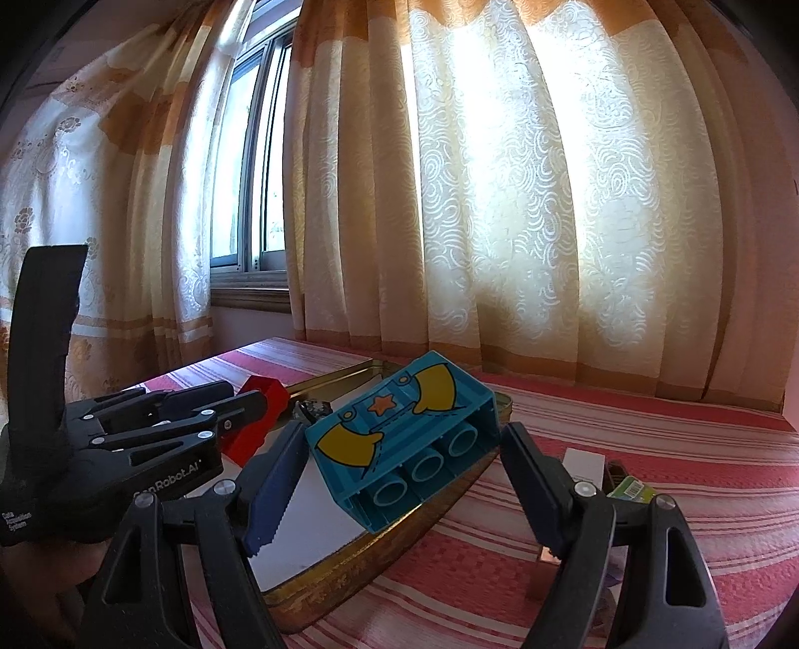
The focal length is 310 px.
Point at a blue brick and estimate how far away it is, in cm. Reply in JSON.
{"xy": [387, 452], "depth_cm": 9.4}
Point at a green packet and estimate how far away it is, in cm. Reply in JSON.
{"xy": [633, 489], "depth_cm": 15.4}
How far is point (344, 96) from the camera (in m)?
0.44
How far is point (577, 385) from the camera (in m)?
0.44
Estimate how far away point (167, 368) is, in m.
0.86
